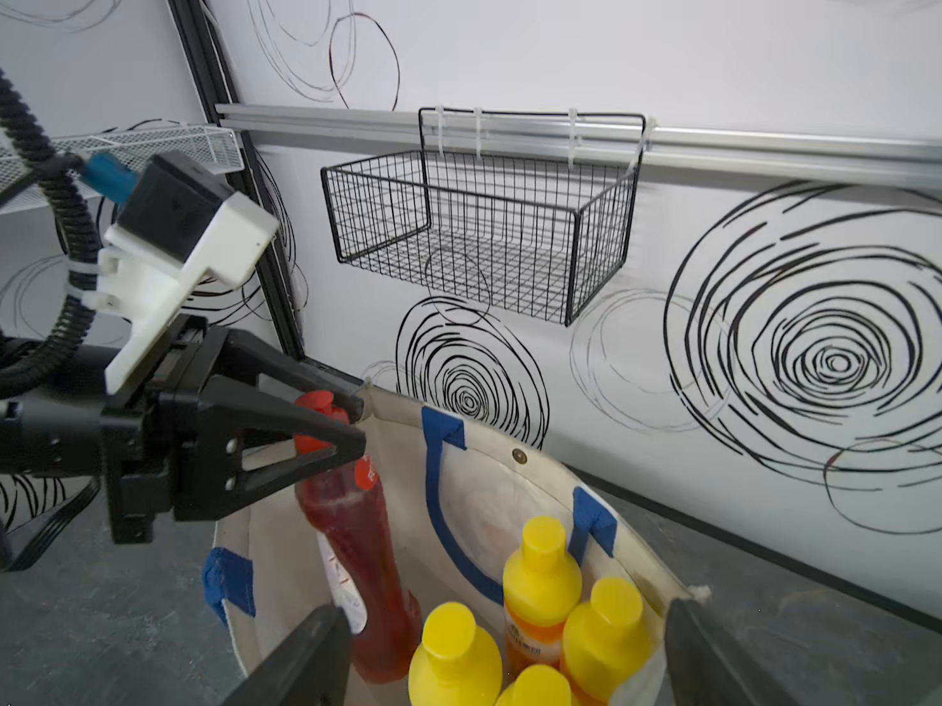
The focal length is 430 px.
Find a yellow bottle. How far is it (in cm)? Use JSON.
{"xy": [458, 662], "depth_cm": 21.2}
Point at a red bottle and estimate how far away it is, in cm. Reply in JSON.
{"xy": [339, 498], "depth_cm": 23.8}
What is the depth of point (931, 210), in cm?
34.1
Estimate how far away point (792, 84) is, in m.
0.344
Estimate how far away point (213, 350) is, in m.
0.210
